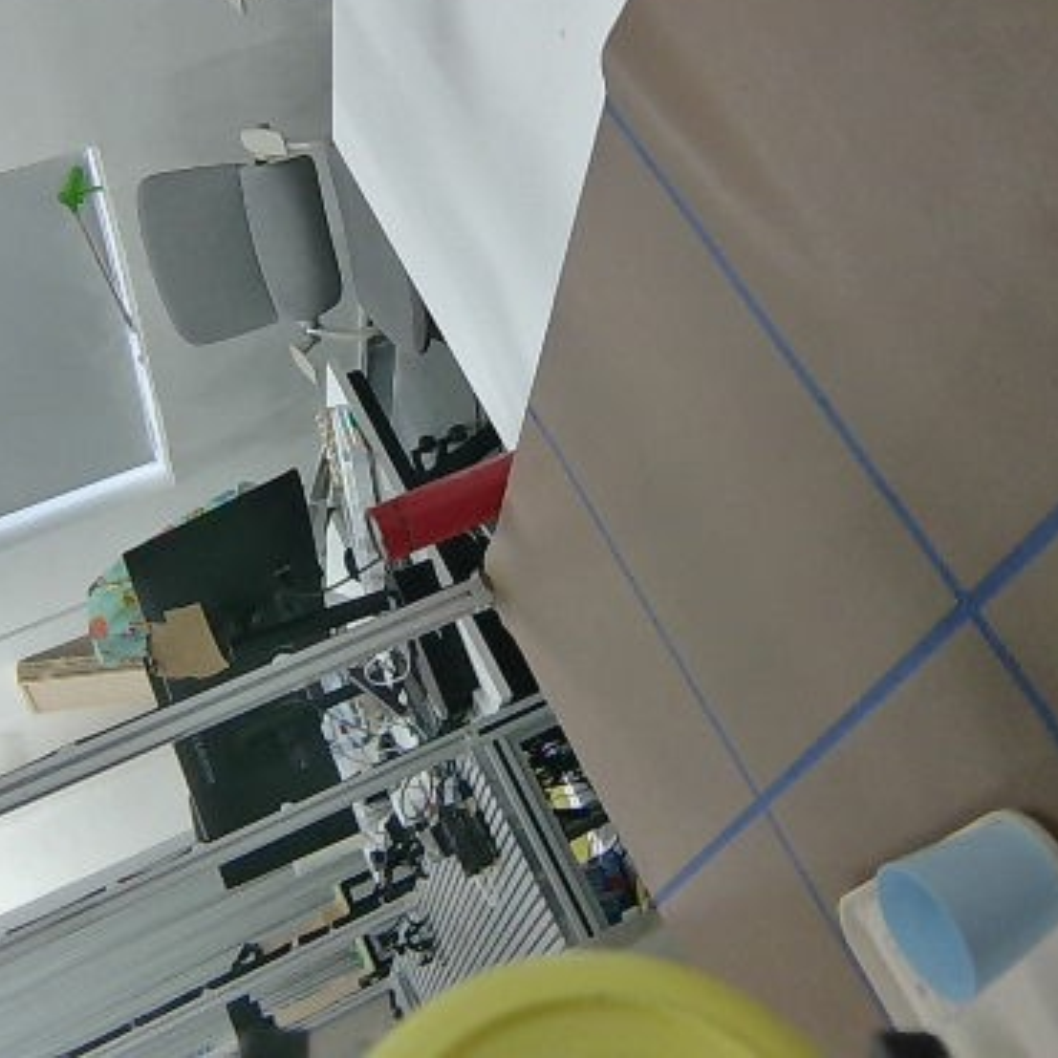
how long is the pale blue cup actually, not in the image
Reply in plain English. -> It measures roughly 10.0 centimeters.
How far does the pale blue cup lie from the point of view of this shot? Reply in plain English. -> Depth: 68.0 centimeters.
